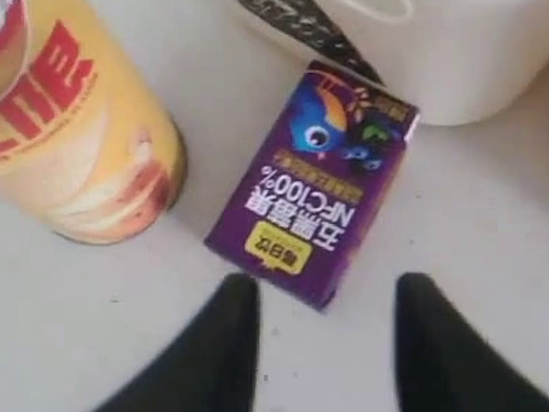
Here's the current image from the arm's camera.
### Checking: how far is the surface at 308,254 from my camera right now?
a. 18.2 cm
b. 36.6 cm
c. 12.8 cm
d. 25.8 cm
d

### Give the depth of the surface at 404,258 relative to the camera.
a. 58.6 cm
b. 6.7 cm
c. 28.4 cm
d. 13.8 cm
c

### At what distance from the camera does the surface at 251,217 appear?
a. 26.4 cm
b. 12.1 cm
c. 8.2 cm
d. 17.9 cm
a

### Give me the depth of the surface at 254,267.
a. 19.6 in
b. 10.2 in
b

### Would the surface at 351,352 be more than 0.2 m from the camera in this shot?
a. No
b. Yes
b

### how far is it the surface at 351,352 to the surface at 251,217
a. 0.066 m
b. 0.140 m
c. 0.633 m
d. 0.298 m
a

